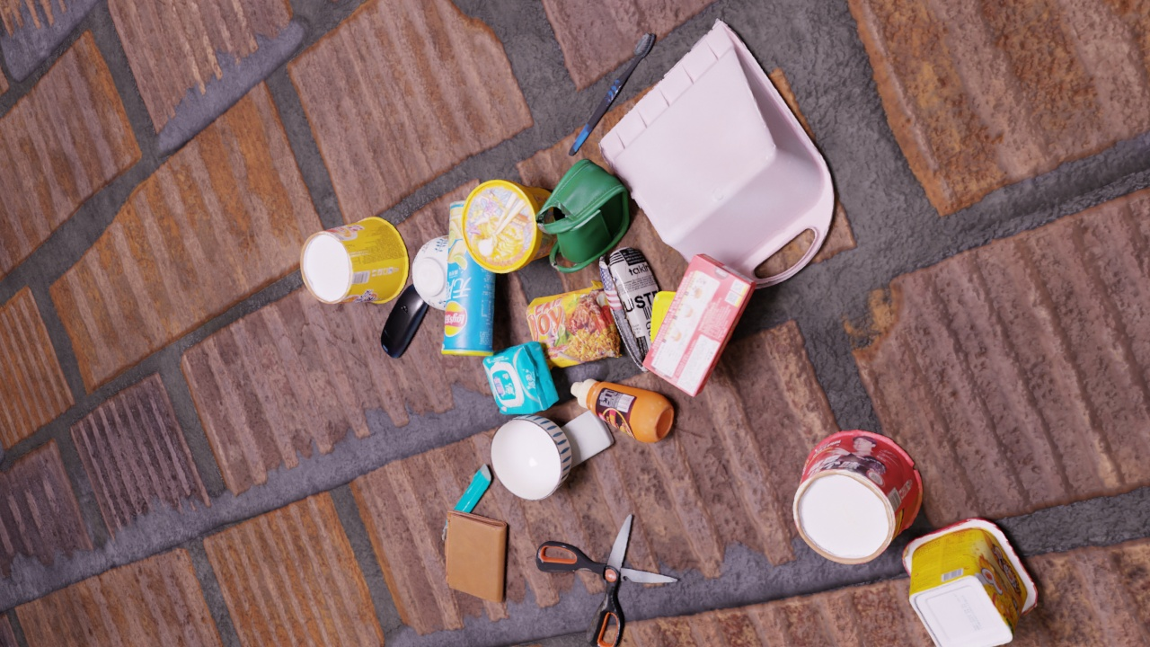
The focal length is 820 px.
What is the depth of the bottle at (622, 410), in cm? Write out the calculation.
Edge pixels: (571, 392), (674, 418)
True span across the line of sight: about 14.3 cm
Apparent span = sqrt((674 - 571)^2 + (418 - 392)^2) = 106 px
Distance = focal length * true span / apparent span = 820 * 14.3 / 106 = 110.6 cm
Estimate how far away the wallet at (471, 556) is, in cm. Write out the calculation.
Edge pixels: (475, 514), (475, 596)
True span across the line of sight: about 12.9 cm
Apparent span = 596 - 514 = 82 px
Distance = focal length * true span / apparent span = 820 * 12.9 / 82 = 129.0 cm
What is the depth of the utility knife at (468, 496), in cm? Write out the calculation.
Edge pixels: (486, 464), (442, 536)
True span across the line of sight: about 13.2 cm
Apparent span = sqrt((486 - 442)^2 + (536 - 464)^2) = 84 px
Distance = focal length * true span / apparent span = 820 * 13.2 / 84 = 128.9 cm
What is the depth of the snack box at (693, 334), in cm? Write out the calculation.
Edge pixels: (728, 266), (670, 383)
True span across the line of sight: about 15.1 cm
Apparent span = sqrt((728 - 670)^2 + (383 - 266)^2) = 131 px
Distance = focal length * true span / apparent span = 820 * 15.1 / 131 = 94.5 cm
